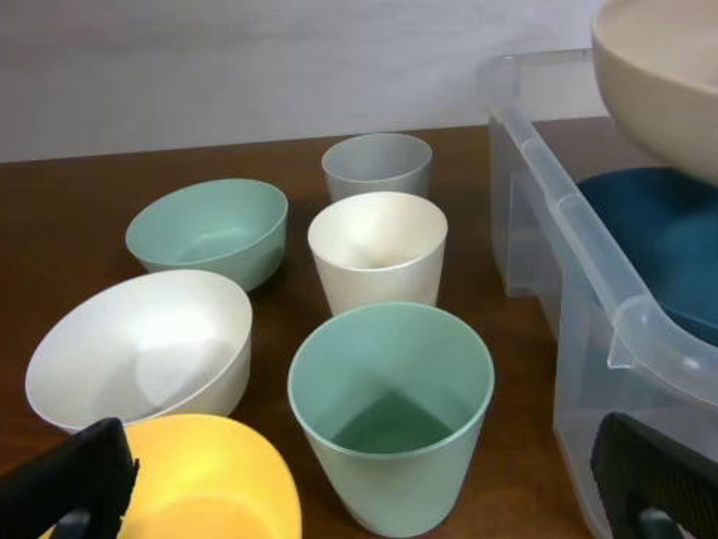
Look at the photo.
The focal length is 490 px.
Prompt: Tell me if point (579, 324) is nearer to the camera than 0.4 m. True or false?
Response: True.

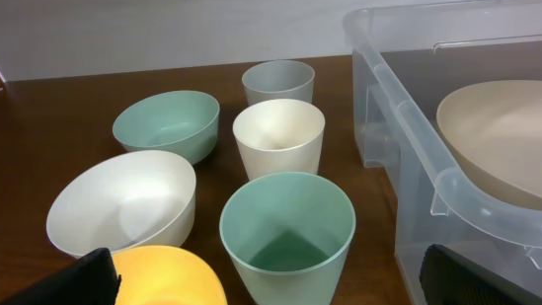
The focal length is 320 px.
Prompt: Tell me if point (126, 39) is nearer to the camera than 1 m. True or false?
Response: True.

